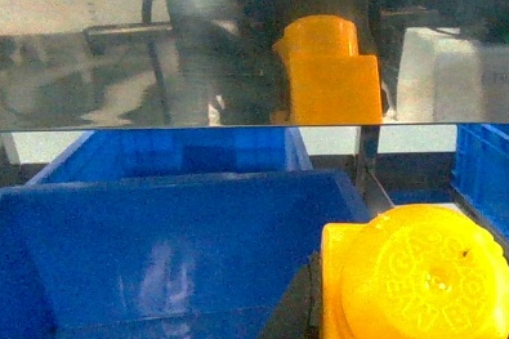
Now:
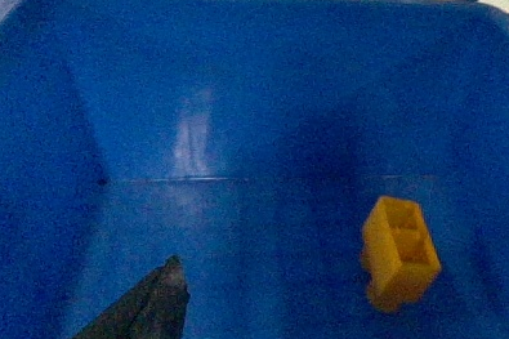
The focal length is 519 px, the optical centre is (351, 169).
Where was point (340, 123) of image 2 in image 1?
[240, 266]
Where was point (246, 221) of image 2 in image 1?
out of view
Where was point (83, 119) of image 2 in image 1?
[38, 283]
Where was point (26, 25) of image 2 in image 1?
out of view
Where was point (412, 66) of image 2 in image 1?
[288, 219]
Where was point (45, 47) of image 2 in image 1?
[10, 235]
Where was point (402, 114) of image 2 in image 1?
[286, 254]
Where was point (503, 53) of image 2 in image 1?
[342, 207]
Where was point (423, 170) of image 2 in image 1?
hidden
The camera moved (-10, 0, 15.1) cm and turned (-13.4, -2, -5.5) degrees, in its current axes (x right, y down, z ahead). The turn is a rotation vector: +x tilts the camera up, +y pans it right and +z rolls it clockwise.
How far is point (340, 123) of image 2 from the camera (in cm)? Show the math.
Match in image 1: (240, 266)
Lens distortion: small
Corrected for the turn = (240, 266) rotated by (13.4, 2, 5.5) degrees = (257, 133)
Shift in x = 257 - 340 = -83 px
Pixels from centre = 257 - 351 = -94 px
Depth = (focal length · move right - pixels from centre · move ahead) / shift = (519 · (-10) - (-94) · 15.1) / (-83) = (-5190 - (-1419.4)) / (-83) = -3770.6 / (-83) = 45.4 cm
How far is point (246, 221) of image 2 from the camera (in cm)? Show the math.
Match in image 1: out of view, so can't triangulate
Estimated depth ≈ 42.8 cm
